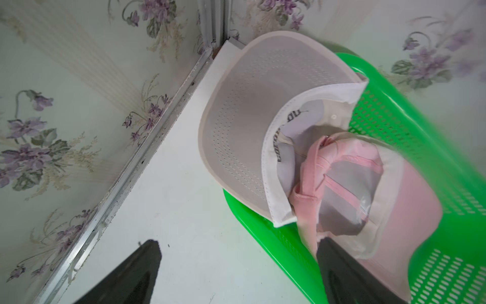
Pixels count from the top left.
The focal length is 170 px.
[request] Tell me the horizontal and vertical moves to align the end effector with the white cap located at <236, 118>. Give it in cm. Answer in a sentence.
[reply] Pointing the fingers straight at the white cap located at <236, 118> calls for a shift of 0.4cm to the left and 3.0cm up.
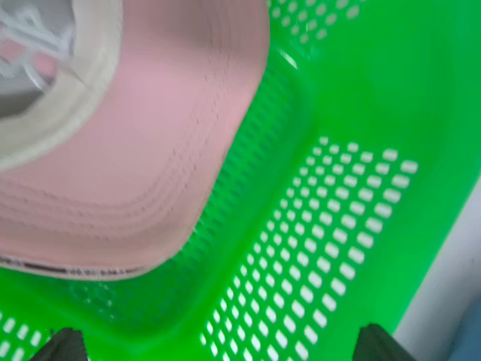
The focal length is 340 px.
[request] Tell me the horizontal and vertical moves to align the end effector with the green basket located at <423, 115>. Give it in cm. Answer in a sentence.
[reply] Pointing the fingers straight at the green basket located at <423, 115> calls for a shift of 9.1cm to the right and 3.3cm up.
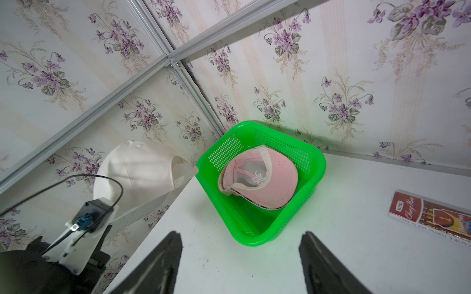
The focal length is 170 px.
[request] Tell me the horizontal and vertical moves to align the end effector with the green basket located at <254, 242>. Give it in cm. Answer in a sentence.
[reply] Pointing the fingers straight at the green basket located at <254, 242> calls for a shift of 3.2cm to the right and 20.7cm down.
